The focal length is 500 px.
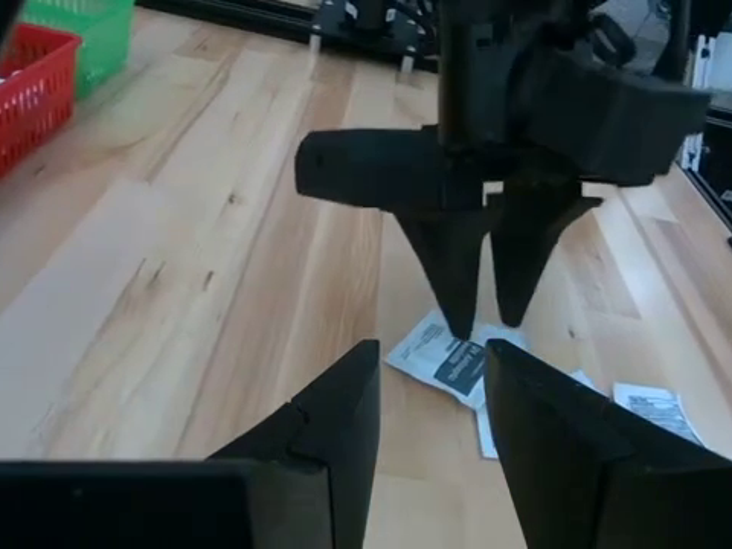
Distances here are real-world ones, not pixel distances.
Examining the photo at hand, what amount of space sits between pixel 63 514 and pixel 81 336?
227 millimetres

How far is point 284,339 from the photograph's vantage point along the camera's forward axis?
0.254 meters

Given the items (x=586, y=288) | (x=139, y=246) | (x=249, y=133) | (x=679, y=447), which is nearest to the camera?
(x=679, y=447)

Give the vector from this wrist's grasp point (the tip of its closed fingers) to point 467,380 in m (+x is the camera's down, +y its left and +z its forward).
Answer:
(0.034, -0.037, 0.143)

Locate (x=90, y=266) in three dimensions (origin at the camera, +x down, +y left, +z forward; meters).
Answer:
(-0.004, 0.145, 0.268)

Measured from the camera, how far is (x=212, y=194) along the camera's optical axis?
0.332 m

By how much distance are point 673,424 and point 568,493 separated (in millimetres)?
236

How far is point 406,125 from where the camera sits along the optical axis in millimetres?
460

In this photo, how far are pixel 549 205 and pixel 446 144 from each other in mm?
70

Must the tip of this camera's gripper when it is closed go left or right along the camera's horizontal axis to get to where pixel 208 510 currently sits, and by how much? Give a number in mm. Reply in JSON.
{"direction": "left", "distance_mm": 27}

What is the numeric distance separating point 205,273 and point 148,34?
0.359 metres

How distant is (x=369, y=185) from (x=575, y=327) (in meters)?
0.185

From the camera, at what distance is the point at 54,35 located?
337 mm

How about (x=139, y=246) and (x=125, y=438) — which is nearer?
(x=125, y=438)

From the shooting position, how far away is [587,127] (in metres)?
0.180

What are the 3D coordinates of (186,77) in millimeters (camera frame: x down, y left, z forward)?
(-178, 161, 453)

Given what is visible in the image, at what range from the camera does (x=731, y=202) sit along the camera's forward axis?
639mm

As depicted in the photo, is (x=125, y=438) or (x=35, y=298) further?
(x=35, y=298)

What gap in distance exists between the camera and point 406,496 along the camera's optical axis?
204 millimetres

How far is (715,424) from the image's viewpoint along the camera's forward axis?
26.1 centimetres

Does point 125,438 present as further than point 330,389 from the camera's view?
Yes

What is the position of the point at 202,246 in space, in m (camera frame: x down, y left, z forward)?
(-0.016, 0.095, 0.294)

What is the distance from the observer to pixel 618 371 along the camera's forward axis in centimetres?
27.7

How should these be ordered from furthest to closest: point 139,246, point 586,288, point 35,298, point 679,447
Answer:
point 586,288
point 139,246
point 35,298
point 679,447

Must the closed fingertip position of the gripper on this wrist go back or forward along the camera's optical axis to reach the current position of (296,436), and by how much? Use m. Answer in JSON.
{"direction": "back", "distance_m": 0.045}

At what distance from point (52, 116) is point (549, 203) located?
1.060 feet

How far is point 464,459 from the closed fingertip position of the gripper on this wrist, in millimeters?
133
